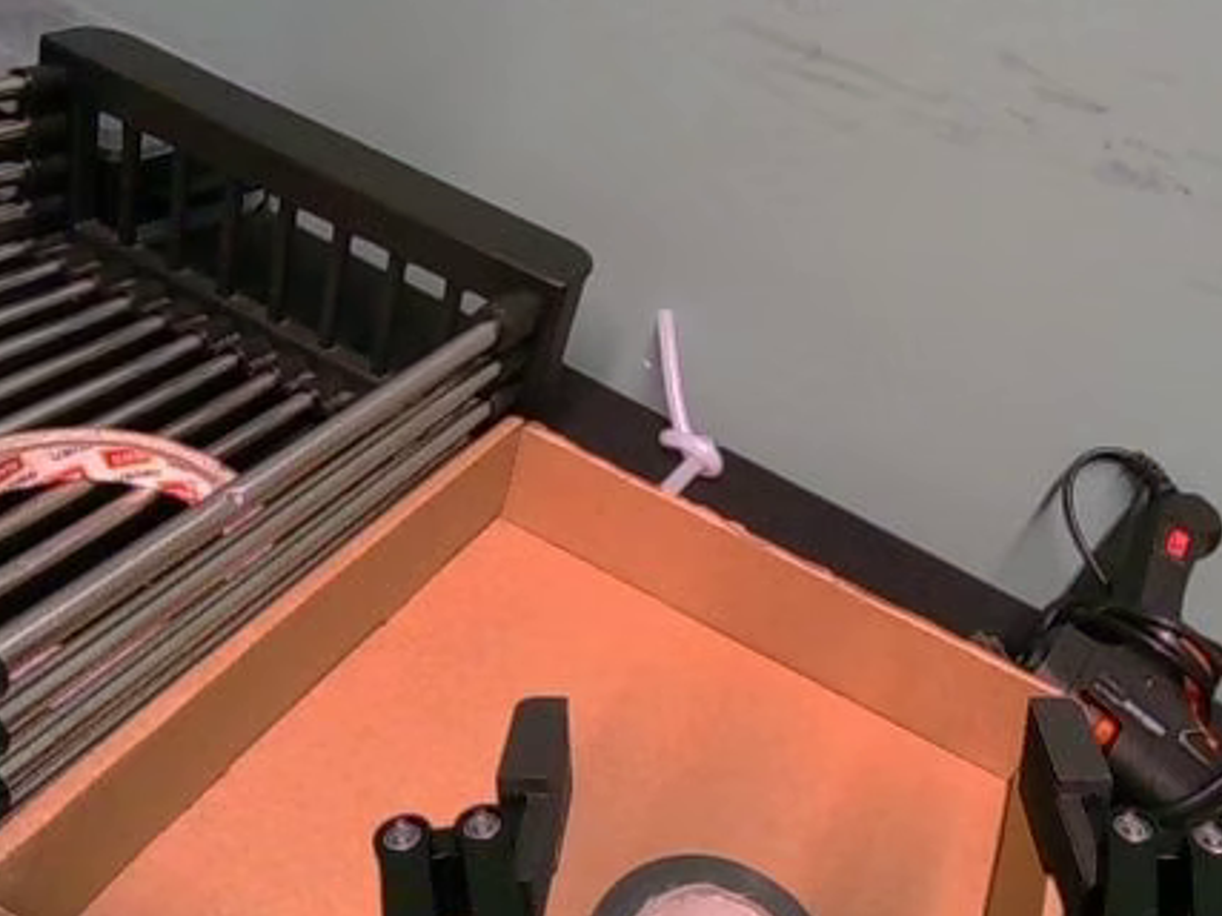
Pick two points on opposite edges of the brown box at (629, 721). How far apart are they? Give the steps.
Physical size ≈ 25.1 cm
Edge pixels: (53, 786), (1025, 677)
Size in pixels = √((1025 - 53)² + (786 - 677)²) = 978 px
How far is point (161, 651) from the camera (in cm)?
24.1
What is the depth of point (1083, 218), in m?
0.389
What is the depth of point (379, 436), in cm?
30.1
